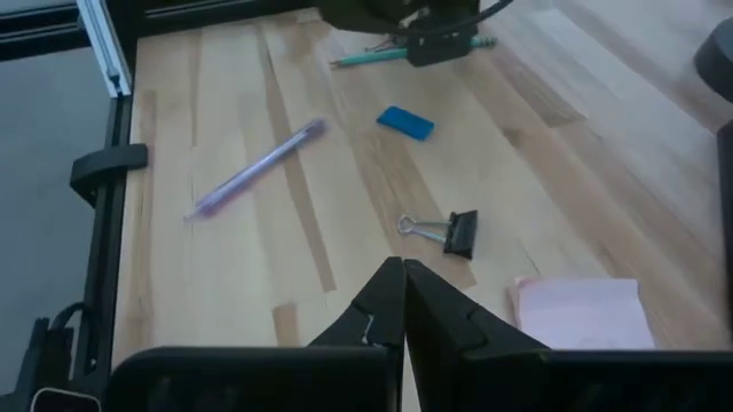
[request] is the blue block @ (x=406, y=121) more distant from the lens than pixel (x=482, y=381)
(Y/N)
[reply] Y
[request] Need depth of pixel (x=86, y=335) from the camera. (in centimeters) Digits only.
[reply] 22.9
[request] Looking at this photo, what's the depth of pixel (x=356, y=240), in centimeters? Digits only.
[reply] 26.7
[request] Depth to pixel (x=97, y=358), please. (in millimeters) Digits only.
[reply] 221
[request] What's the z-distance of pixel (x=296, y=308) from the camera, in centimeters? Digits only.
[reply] 23.9
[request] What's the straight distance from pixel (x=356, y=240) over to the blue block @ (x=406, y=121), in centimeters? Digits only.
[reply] 12.7
